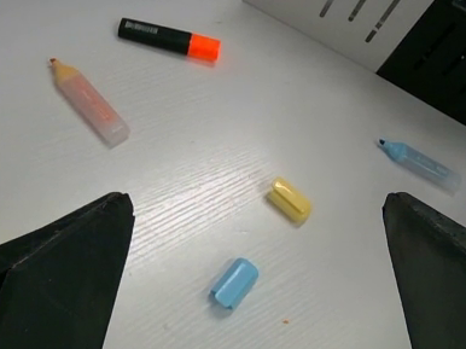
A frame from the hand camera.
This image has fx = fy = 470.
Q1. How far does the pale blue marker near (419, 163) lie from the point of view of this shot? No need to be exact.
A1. About 20 inches

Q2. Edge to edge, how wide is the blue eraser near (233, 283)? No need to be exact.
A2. About 1 inch

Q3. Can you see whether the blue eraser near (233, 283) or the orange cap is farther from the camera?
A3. The orange cap

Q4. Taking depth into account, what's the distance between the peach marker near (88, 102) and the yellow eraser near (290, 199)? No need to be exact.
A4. About 8 inches

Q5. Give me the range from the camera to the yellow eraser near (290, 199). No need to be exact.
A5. About 17 inches

